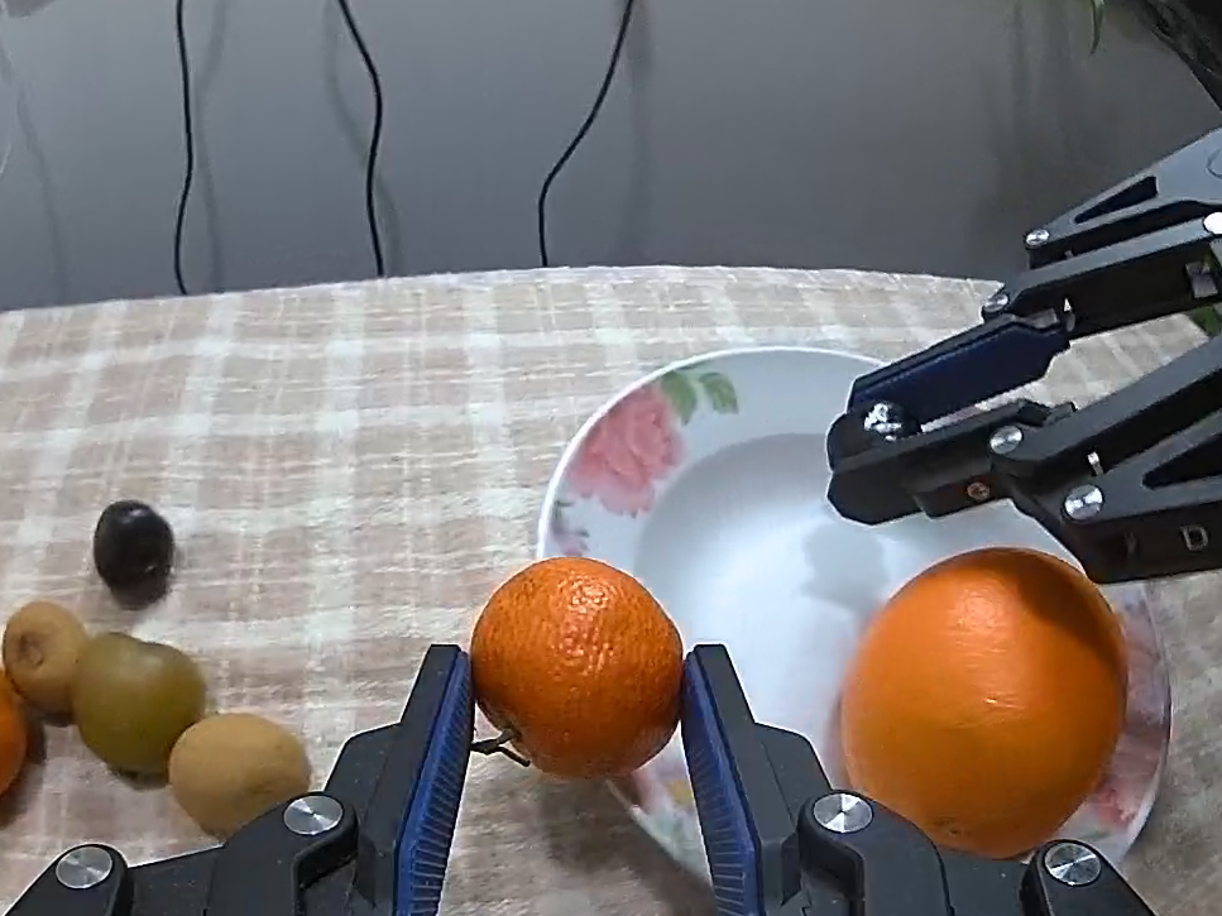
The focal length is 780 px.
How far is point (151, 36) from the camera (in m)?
0.34
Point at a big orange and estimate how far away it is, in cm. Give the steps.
Pixel: (575, 651)
Edge pixels: (502, 585), (659, 749)
Apparent size = √((659 - 502)² + (749 - 585)²) = 227 px
True size ≈ 3.7 cm
Distance from the camera = focal length × true size / apparent size = 780 × 3.7 / 227 = 12.7 cm
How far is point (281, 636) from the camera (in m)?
0.19
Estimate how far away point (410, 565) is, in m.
0.21
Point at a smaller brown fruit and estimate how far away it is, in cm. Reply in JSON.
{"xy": [238, 765], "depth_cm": 14.0}
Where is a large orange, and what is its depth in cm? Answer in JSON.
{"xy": [982, 708], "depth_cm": 12.5}
